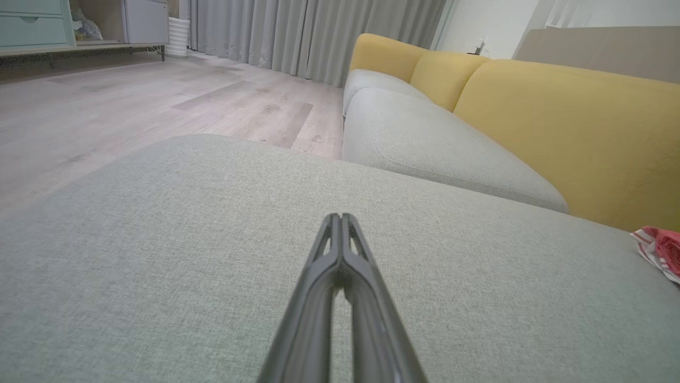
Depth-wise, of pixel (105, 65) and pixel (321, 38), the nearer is pixel (105, 65).
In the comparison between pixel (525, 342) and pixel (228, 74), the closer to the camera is pixel (525, 342).
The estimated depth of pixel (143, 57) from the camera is 7.6 ft.
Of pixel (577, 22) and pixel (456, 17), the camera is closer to pixel (577, 22).
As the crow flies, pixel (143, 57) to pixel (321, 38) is 6.3 ft.
